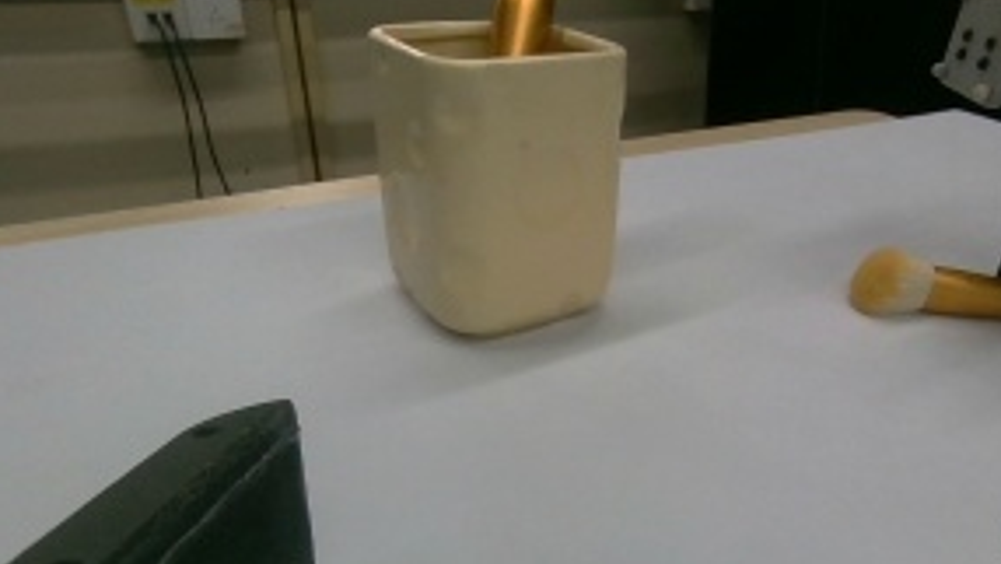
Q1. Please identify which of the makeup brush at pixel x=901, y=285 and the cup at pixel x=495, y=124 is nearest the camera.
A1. Closer: the cup

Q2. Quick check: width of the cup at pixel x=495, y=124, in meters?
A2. roughly 0.094 meters

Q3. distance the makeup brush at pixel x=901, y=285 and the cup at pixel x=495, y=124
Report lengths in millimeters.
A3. Approximately 193 millimeters.

